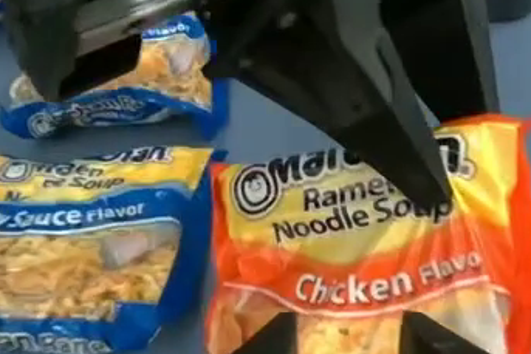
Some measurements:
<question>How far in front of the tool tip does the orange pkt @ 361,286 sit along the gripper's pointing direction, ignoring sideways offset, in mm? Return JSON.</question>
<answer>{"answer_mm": 50}</answer>
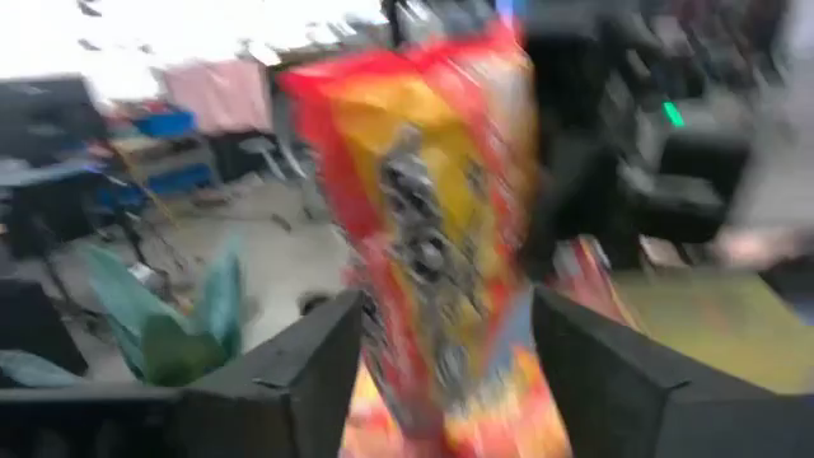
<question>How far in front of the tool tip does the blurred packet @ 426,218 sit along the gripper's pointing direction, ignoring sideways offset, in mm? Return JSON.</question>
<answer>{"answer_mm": 21}</answer>
